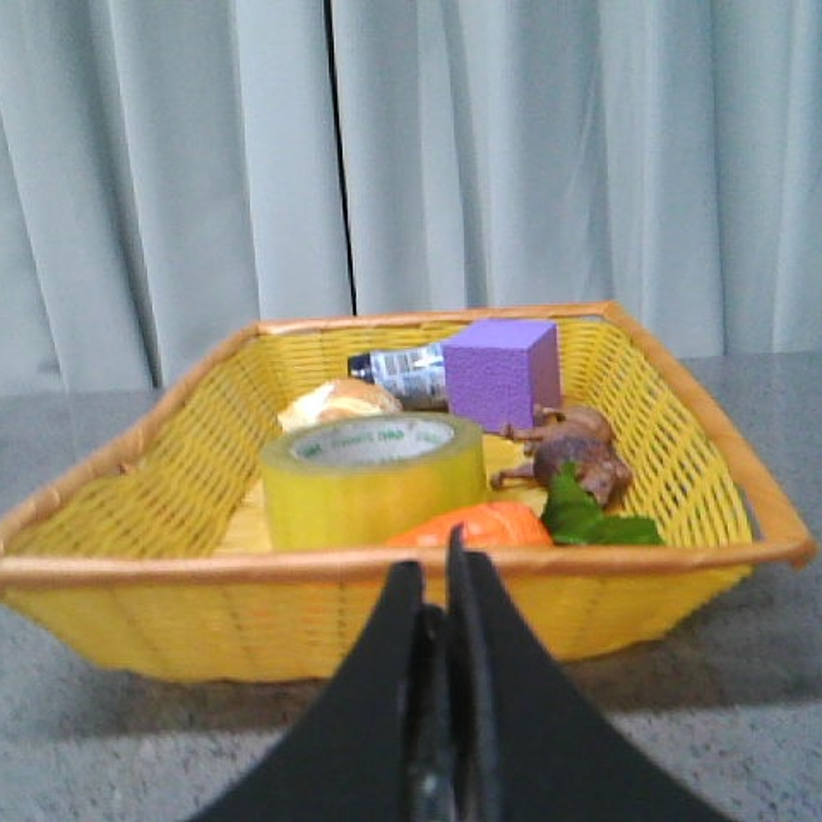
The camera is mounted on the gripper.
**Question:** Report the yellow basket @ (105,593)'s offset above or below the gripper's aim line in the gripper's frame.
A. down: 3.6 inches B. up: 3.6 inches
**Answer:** A. down: 3.6 inches

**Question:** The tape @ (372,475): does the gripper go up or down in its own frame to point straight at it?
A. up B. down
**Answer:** B. down

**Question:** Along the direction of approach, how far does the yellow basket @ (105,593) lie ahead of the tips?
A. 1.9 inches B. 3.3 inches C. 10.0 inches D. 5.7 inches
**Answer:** D. 5.7 inches

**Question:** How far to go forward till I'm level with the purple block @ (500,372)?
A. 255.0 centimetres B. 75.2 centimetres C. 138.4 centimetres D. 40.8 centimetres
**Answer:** D. 40.8 centimetres

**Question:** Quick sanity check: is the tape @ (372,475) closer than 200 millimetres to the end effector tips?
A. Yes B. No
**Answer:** B. No

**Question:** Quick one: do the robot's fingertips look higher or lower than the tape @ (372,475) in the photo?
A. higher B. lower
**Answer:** B. lower

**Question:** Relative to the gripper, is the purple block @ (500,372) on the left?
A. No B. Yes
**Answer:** A. No

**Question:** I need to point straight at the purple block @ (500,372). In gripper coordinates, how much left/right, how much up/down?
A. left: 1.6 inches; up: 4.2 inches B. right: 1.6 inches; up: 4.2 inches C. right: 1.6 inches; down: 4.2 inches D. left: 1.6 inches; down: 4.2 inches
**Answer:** C. right: 1.6 inches; down: 4.2 inches

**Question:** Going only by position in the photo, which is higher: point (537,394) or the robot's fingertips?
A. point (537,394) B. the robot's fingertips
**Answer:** A. point (537,394)

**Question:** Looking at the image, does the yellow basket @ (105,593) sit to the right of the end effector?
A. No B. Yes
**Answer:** A. No

